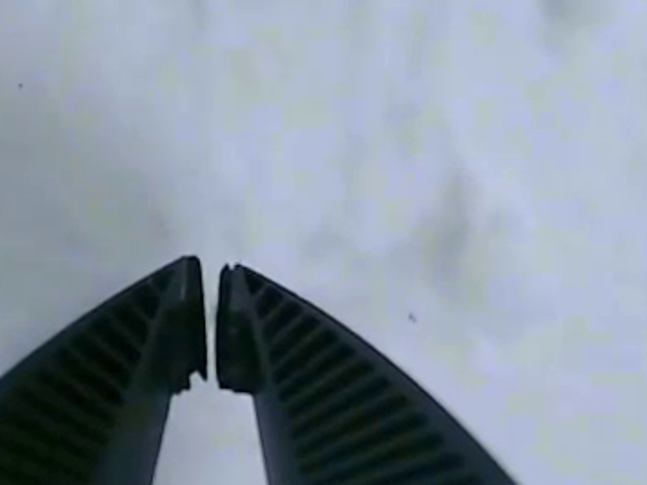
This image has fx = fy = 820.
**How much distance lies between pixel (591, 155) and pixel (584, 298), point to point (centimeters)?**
2.5 cm

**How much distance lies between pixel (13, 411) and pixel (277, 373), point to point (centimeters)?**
3.2 cm

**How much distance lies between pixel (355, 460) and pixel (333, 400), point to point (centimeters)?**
1.0 cm

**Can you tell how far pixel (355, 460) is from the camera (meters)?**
0.094 m

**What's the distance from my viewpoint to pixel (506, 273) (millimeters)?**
144 mm

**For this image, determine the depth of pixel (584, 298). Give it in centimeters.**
14.7 cm

